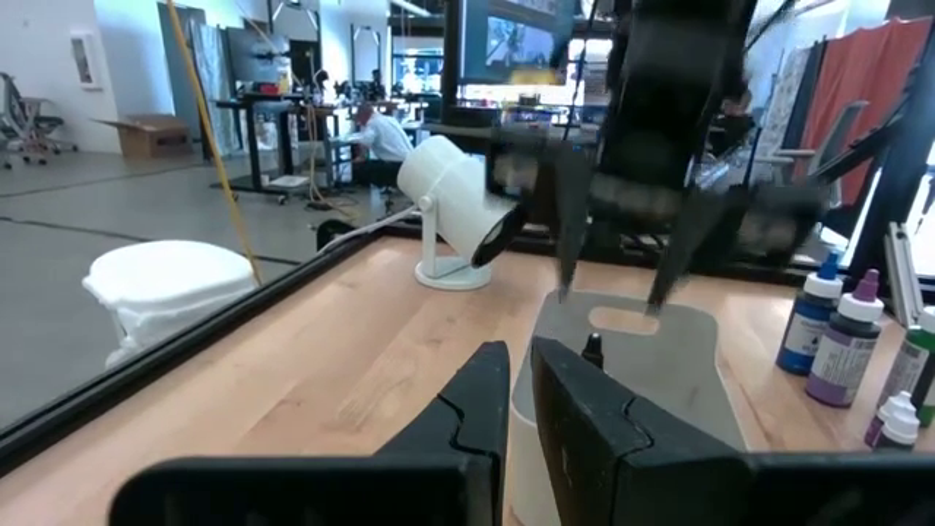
Is the bottle at pixel (852, 333) found on the right side of the jaws from the camera's view? True or false?
Answer: true
How far does the hand need to go straight ahead to be even with the bottle at pixel (852, 333) (centimetres)?
Answer: 24.8
